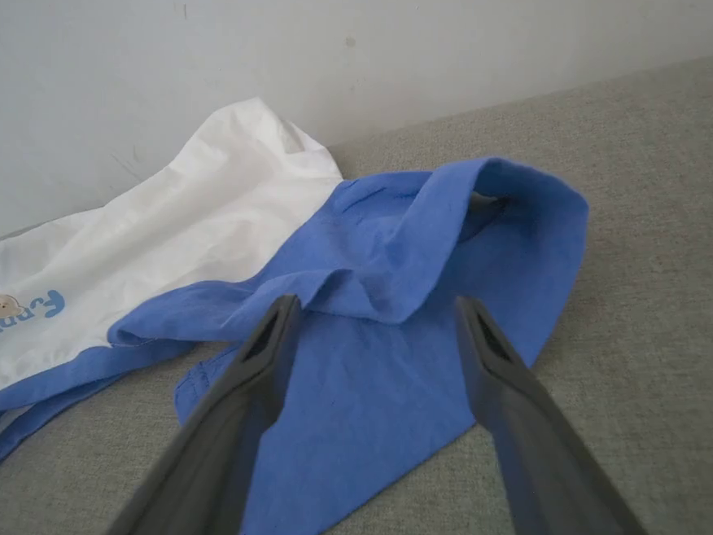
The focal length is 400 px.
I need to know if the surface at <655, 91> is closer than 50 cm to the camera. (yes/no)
Yes.
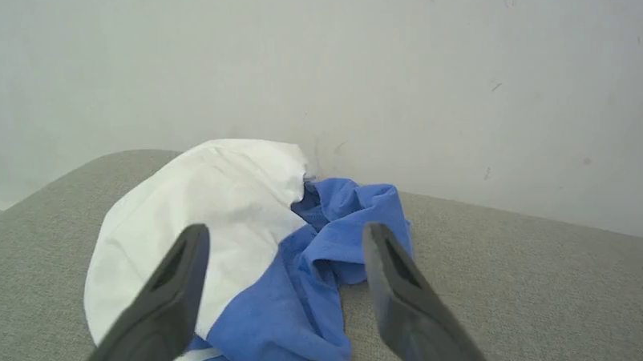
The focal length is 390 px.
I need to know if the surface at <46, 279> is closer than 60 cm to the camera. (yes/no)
Yes.
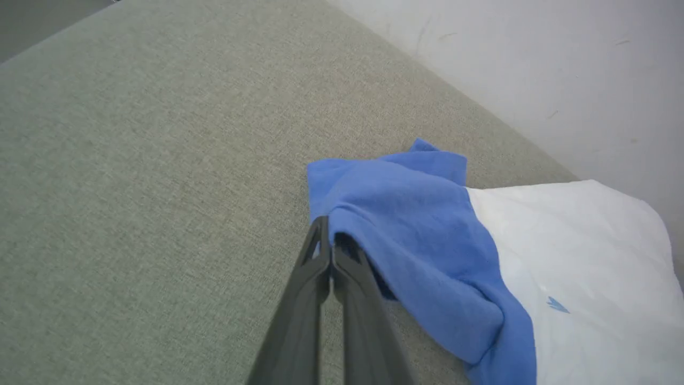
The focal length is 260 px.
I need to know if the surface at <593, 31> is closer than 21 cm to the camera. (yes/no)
No.
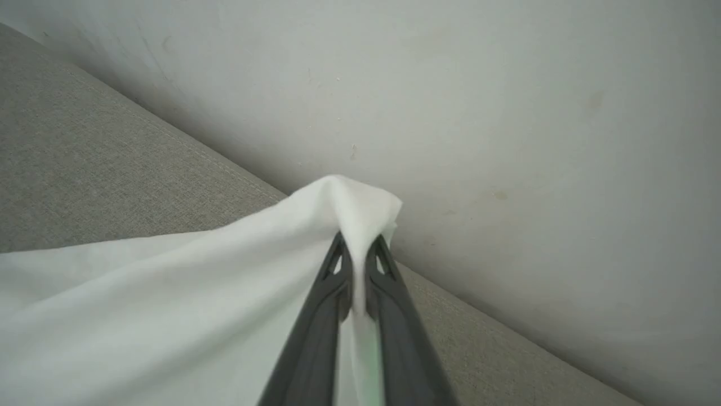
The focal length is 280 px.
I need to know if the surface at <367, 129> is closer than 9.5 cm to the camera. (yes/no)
No.
